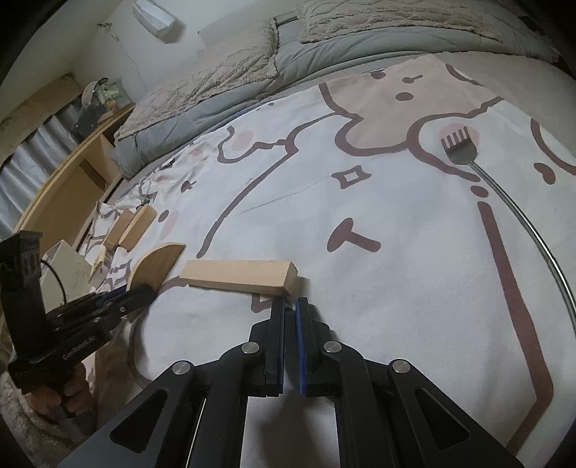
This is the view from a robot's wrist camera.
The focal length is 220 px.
<question>To slide the metal fork at (460, 152) to the nearest side edge of the photo, which way should it move, left or right?</question>
<answer>Right</answer>
<question>Cutting away the image from the top down, is the metal fork at (460, 152) gone before the long rectangular wooden block at (262, 277)?</question>
<answer>Yes</answer>
<question>Which way in the image would the long rectangular wooden block at (262, 277) need to slide to cover the metal fork at (460, 152), left or right?</question>
<answer>Right</answer>
